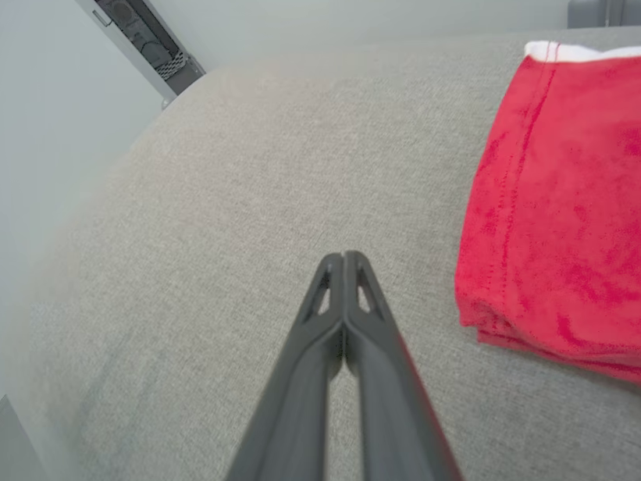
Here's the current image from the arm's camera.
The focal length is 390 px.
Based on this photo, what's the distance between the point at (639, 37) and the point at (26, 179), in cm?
roughly 95.7 cm
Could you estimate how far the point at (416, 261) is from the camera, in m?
roughly 0.220 m
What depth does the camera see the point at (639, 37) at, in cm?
roughly 25.8 cm
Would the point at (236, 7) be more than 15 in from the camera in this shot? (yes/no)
yes
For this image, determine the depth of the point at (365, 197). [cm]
roughly 26.6 cm
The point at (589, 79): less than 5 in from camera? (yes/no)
no
